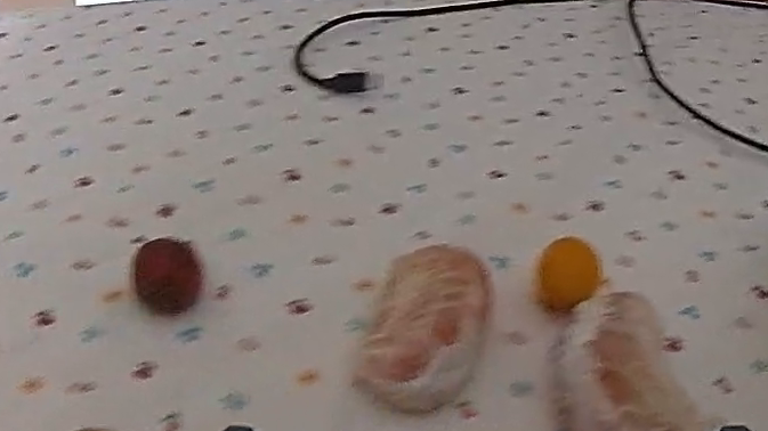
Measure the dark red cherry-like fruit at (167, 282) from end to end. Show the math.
Physical size ≈ 2.6 cm
Edge pixels: (167, 237), (167, 317)
Apparent size = 317 − 237 = 80 px
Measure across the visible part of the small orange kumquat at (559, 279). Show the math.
Physical size ≈ 2.7 cm
Edge pixels: (535, 300), (595, 250)
Apparent size = √((595 − 535)² + (300 − 250)²) = 78 px
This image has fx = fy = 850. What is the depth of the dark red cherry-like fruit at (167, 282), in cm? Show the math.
Distance = focal length × physical size / apparent size = 850 × 2.6 / 80 = 27.6 cm
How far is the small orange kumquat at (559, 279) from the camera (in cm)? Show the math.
Distance = focal length × physical size / apparent size = 850 × 2.7 / 78 = 29.4 cm
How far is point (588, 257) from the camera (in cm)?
29.7
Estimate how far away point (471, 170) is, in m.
0.37
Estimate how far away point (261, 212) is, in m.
0.33
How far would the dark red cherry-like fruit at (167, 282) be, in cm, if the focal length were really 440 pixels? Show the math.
Distance = focal length × physical size / apparent size = 440 × 2.6 / 80 = 14.3 cm
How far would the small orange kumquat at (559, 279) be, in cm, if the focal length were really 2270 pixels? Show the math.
Distance = focal length × physical size / apparent size = 2270 × 2.7 / 78 = 78.6 cm
